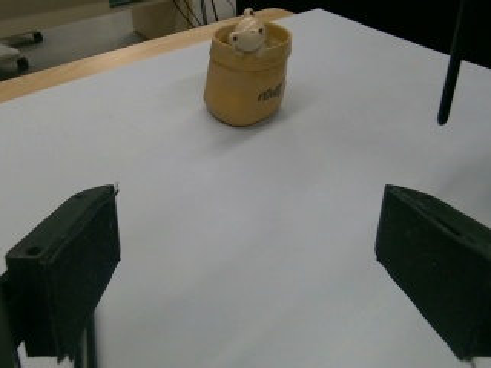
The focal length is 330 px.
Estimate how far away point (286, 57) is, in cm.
31.4
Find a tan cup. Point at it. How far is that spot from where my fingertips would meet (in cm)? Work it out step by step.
Where the fingertips would meet: pixel (242, 206), depth ≈ 11.4 cm
Tan cup: pixel (246, 75), depth ≈ 29.9 cm
Ahead = object depth - fingertip depth = 29.9 - 11.4 = 18.5 cm
Right of the fingertips ≈ 2.0 cm
Down from the fingertips ≈ -10.5 cm
Straight-line distance = sqrt(ahead^2 + right^2 + down^2) = sqrt(18.5^2 + 2.0^2 + (-10.5)^2) = 21.4 cm
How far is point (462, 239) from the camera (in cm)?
6.8
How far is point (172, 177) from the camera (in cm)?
28.6
